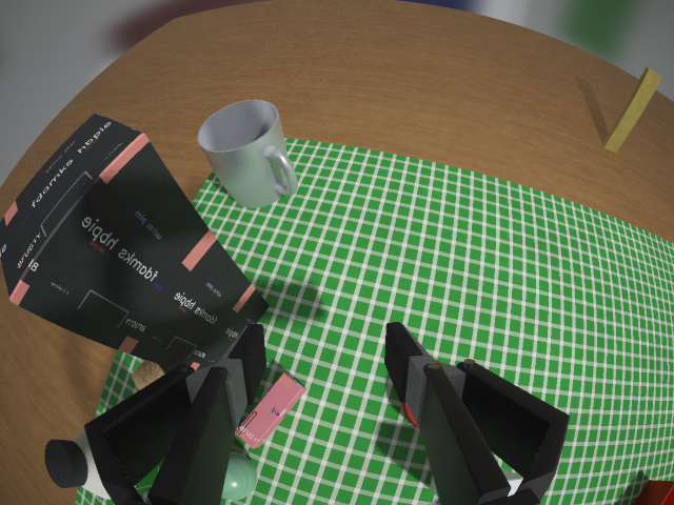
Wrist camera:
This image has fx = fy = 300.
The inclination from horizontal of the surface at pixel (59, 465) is 0 deg.
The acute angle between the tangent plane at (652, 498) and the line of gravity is 0 deg.
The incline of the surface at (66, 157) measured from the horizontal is 0 deg.
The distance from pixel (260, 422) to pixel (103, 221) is 17.3 centimetres.
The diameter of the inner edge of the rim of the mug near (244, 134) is 7.6 centimetres.
